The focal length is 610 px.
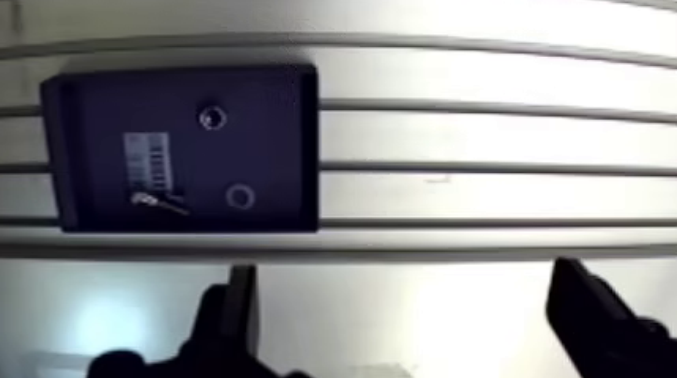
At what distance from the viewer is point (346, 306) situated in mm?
516

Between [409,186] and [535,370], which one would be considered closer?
[409,186]

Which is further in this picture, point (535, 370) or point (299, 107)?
point (535, 370)

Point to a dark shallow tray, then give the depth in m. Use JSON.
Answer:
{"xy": [92, 140], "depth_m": 0.453}

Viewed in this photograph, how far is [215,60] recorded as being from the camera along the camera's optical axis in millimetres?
443

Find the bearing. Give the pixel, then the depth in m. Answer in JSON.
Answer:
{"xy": [240, 196], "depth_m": 0.477}

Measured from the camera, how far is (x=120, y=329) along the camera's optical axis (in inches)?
20.25

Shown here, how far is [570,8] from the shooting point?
1.442 feet

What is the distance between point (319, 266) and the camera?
19.67 inches

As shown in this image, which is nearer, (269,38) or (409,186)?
(269,38)

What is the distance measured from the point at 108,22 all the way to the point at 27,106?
102 mm

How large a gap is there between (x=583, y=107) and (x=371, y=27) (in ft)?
0.625

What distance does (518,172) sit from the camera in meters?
0.491

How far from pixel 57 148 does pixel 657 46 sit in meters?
0.494

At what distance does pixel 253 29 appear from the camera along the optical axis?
17.12 inches

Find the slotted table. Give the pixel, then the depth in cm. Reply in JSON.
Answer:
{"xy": [504, 76], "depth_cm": 45.8}

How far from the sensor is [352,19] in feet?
1.431

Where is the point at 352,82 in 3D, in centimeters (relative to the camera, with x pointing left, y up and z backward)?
(-1.1, 8.1, -45.5)

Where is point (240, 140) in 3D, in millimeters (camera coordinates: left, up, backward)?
(75, 37, -460)

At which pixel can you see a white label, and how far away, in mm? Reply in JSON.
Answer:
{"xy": [145, 156], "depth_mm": 460}

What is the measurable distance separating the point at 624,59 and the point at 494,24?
123 millimetres
